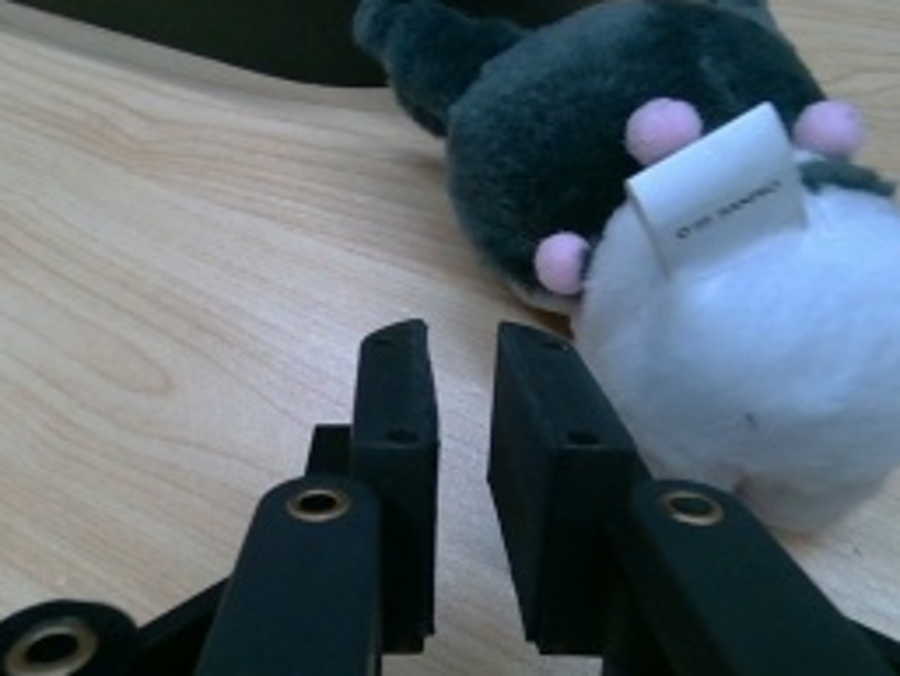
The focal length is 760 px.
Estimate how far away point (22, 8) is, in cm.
24.2
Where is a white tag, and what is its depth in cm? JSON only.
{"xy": [719, 187], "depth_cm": 8.9}
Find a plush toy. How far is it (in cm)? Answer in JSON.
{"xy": [709, 232], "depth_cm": 9.2}
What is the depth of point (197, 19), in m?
0.208
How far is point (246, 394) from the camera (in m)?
0.151
